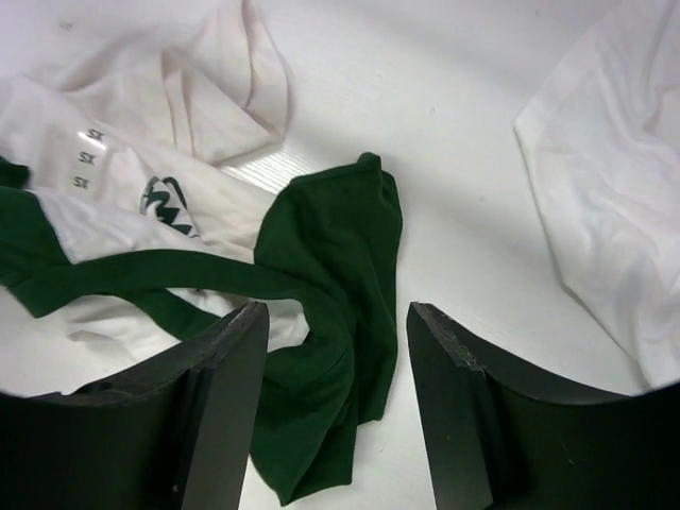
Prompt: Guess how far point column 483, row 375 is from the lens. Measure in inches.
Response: about 3.1 in

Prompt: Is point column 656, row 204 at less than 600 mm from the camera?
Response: yes

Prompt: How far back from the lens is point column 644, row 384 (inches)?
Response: about 12.1 in

